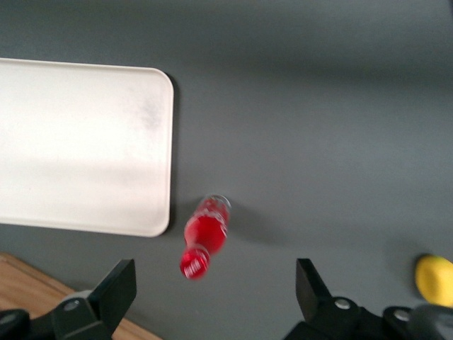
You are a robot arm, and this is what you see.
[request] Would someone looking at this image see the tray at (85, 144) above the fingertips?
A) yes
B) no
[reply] A
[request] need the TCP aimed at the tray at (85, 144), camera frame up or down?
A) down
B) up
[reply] B
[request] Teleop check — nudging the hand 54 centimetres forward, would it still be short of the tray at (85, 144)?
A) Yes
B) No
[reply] B
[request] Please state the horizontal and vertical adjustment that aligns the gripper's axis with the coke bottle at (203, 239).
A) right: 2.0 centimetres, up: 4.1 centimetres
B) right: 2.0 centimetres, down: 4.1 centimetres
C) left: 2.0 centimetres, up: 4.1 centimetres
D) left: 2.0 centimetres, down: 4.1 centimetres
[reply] D
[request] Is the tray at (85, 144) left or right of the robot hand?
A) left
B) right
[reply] A
